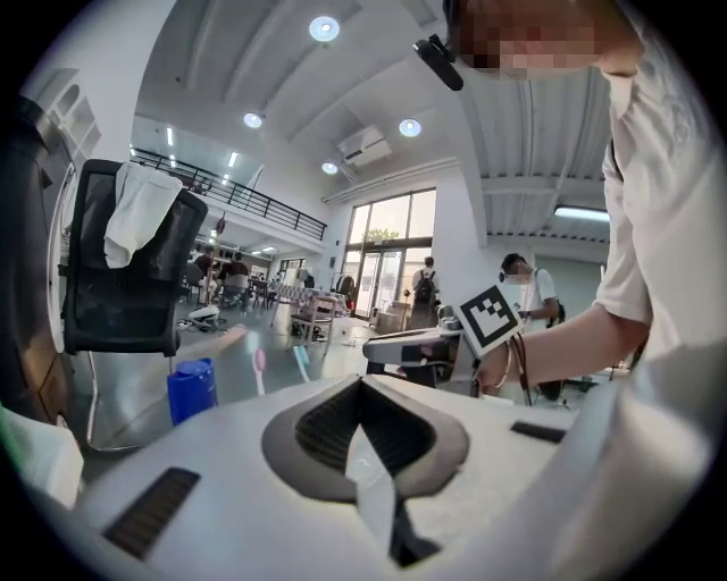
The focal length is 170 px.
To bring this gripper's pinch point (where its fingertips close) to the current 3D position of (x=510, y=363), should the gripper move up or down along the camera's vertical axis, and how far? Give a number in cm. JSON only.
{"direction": "down", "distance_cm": 3.5}

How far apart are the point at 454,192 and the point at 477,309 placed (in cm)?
508.0

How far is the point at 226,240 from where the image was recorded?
565.6 cm

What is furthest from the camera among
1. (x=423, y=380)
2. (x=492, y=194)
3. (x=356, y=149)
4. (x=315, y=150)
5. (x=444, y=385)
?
(x=315, y=150)

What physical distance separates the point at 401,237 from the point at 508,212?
9.915 ft

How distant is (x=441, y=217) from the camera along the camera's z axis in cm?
403.8

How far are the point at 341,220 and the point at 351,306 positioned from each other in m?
3.330

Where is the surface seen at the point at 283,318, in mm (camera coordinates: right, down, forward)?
(-1705, 604, 3546)

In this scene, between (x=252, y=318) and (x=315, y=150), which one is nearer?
(x=252, y=318)

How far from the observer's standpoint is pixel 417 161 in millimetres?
4227

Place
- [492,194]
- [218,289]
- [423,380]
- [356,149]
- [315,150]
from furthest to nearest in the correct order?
[315,150], [356,149], [218,289], [492,194], [423,380]

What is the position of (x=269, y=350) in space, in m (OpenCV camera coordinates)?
(-1.007, 0.655, 1.706)

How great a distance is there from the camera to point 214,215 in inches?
152.01

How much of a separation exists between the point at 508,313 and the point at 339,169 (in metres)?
6.949

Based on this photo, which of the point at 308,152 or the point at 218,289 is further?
the point at 308,152

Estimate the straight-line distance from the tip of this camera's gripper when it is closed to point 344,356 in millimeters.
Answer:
2082

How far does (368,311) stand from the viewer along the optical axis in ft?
17.805

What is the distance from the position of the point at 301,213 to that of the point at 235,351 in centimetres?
571.2

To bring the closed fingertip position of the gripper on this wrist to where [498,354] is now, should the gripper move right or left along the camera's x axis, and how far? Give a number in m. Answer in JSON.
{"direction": "right", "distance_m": 0.152}

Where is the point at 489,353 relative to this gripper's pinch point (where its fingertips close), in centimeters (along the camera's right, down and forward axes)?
(13.6, 1.7, 5.1)

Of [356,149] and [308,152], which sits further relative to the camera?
[308,152]

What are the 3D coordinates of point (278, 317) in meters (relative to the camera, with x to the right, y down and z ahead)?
(-1.842, 0.591, 3.599)

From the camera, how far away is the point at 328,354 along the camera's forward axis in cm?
200.1

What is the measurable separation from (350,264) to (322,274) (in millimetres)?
1215

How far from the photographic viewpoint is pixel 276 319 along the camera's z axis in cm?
327.9

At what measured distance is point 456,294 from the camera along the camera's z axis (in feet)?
11.892

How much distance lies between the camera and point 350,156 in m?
4.094
